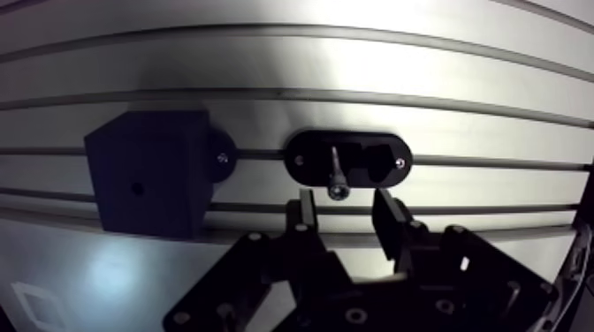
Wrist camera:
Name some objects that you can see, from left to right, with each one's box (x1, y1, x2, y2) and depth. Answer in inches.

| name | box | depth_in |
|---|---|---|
| black oval holder | [284, 130, 413, 188] | 10.4 |
| metal bolt | [328, 147, 350, 200] | 9.0 |

